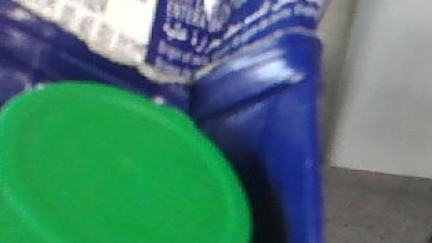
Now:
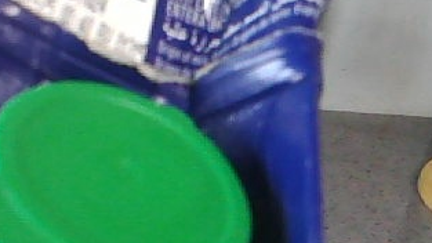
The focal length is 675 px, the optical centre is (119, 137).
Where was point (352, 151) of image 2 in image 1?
[367, 215]
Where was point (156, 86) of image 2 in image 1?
moved
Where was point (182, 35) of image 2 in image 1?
moved
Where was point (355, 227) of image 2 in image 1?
out of view
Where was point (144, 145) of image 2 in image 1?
moved
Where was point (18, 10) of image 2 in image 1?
moved
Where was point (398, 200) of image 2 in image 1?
out of view
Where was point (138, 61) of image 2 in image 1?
moved
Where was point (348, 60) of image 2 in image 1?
[368, 123]
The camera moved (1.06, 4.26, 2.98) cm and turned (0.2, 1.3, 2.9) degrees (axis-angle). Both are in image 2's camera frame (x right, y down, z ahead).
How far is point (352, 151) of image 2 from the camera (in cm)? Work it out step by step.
Same point in image 1: (367, 215)
Lens distortion: small
Corrected for the turn = (367, 215) rotated by (-0.2, -1.3, -2.9) degrees = (353, 205)
Disparity in y = 205 - 151 = 54 px
Pixels from centre = 205 - 137 = 68 px
Depth = (focal length * move down - pixels from centre * move ahead) / disparity = (675 * 4.26 - 68 * 2.98) / 54 = (2875.5 - 202.64) / 54 = 2672.86 / 54 = 49.5 cm
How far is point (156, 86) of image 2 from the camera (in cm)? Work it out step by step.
Same point in image 1: it moved, so can't triangulate
Depth: about 8.7 cm
